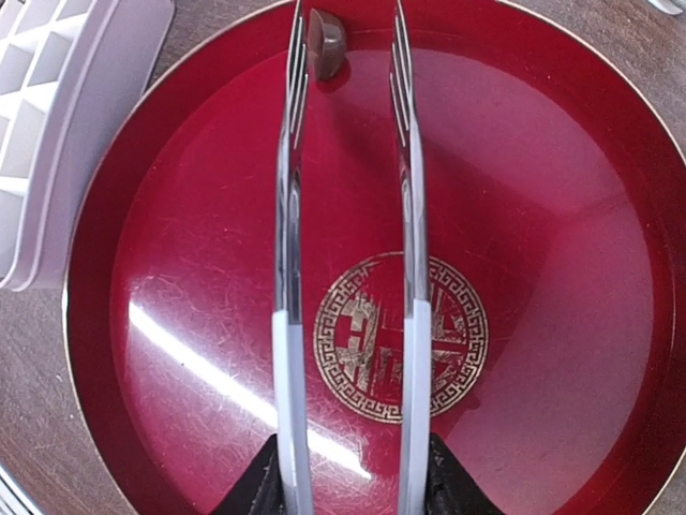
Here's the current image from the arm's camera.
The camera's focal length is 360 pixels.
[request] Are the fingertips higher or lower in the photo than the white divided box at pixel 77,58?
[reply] lower
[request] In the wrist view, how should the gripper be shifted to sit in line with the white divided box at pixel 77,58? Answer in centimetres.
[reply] left 11.7 cm, then up 12.0 cm
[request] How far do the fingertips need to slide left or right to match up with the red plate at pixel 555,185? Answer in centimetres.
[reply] right 8.7 cm
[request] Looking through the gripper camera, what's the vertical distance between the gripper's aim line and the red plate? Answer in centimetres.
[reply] up 6.0 cm
